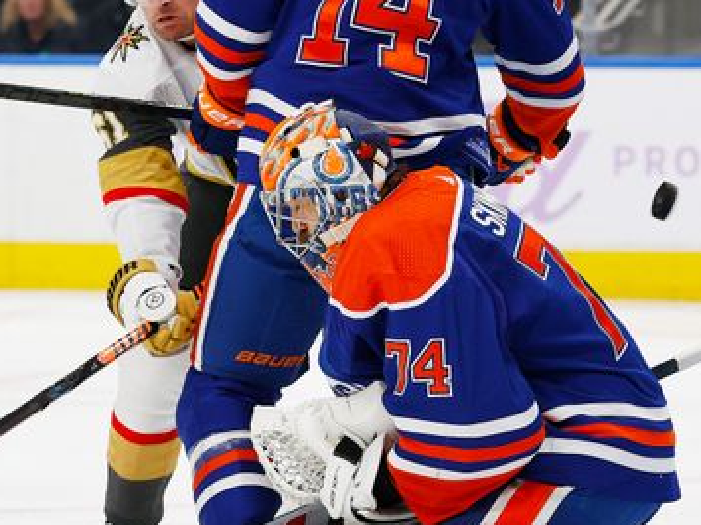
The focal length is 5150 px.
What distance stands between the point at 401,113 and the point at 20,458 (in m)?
3.74

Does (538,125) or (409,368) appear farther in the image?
(538,125)

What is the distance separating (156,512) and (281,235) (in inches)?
69.6

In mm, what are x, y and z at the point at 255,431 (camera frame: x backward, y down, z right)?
(-6461, 212, -119)

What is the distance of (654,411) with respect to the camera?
6199 mm

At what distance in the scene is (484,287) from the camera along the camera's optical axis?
232 inches

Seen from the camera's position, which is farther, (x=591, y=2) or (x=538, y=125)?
(x=591, y=2)

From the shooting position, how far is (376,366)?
20.3 ft

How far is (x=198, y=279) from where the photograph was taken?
24.9 ft

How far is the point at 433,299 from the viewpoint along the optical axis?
583 centimetres

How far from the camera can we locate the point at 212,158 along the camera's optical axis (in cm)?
747

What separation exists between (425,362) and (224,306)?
3.36 ft

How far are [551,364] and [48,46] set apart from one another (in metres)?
11.1

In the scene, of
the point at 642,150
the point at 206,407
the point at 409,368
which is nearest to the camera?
the point at 409,368

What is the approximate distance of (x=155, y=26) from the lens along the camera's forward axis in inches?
301

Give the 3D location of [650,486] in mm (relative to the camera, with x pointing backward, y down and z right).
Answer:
(-6207, 270, 362)

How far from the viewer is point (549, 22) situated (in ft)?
22.7

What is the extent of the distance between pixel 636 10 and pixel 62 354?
133 inches

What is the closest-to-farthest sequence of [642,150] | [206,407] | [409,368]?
[409,368] → [206,407] → [642,150]

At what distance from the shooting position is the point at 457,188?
6053 mm

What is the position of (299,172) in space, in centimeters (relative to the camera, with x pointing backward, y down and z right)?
(-602, -11, -6)

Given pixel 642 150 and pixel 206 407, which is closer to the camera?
pixel 206 407

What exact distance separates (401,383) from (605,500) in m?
0.41
